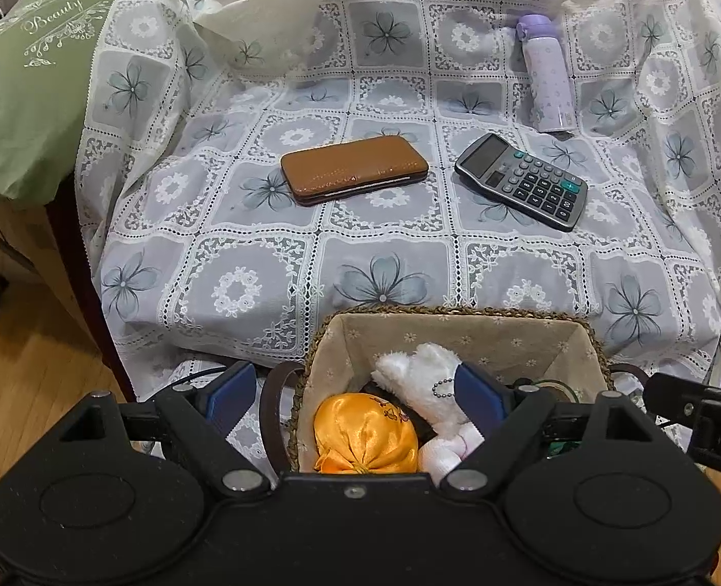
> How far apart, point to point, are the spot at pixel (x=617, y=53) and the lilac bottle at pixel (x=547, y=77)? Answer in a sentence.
The distance is about 0.147 m.
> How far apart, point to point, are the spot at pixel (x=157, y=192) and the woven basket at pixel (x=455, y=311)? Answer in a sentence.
The distance is about 0.334 m.
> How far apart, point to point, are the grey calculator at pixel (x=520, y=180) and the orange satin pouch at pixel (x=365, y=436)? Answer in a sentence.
The distance is about 0.307 m.
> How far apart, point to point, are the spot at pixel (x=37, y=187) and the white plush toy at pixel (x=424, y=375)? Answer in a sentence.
The distance is about 0.391 m.
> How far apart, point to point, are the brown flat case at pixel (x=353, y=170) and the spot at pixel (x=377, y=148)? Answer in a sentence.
The distance is about 0.051 m.
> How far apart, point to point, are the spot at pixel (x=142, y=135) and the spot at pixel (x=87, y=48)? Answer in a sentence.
The distance is about 0.145 m.
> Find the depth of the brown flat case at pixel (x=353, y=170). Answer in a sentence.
I'd say 0.369 m.
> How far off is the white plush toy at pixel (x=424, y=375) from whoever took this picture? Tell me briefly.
Estimated at 0.230 m.
